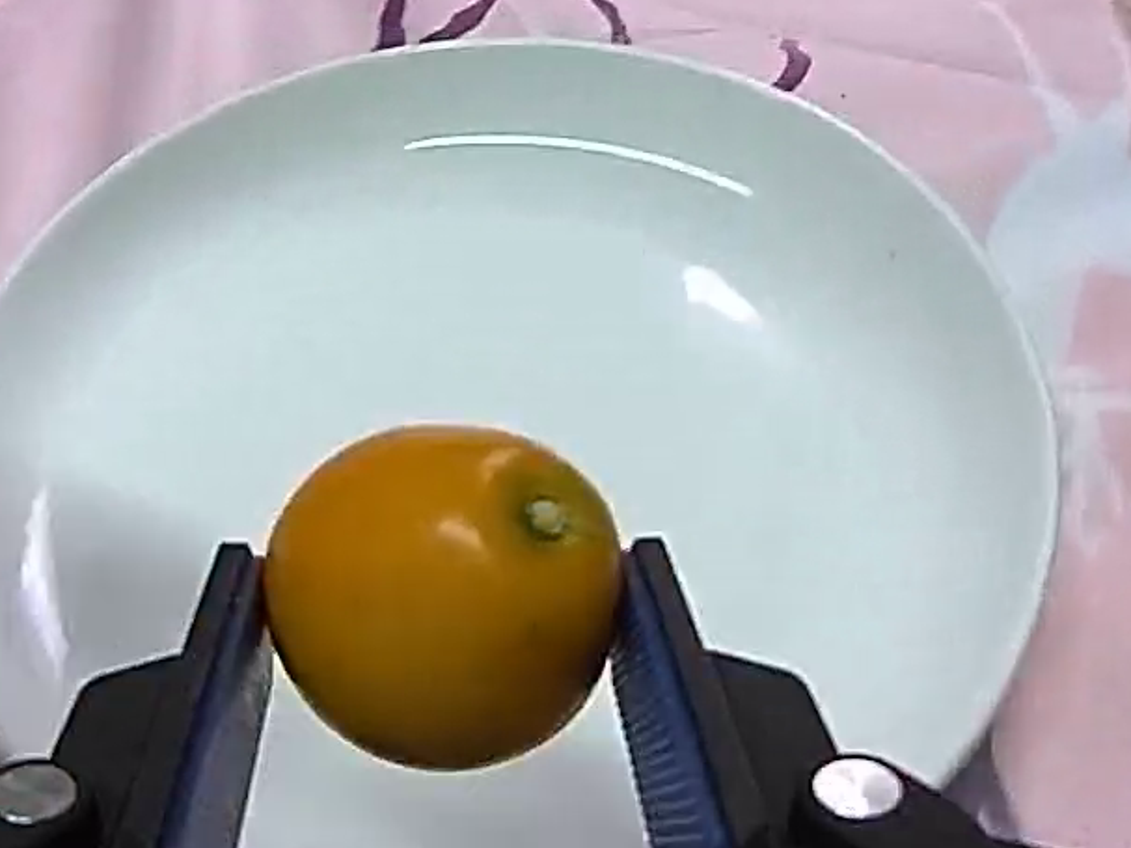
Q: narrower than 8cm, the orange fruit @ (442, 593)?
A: Yes.
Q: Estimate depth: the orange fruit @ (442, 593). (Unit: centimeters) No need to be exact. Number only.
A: 11
